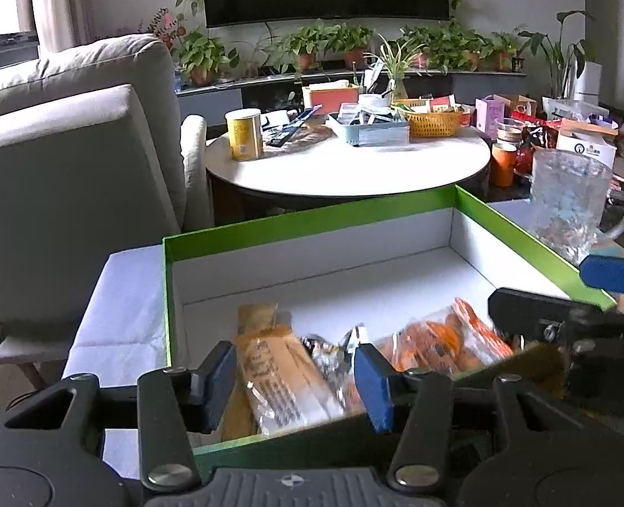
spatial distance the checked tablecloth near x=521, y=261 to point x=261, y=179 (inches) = not in the image
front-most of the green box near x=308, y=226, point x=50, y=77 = green box near x=308, y=226
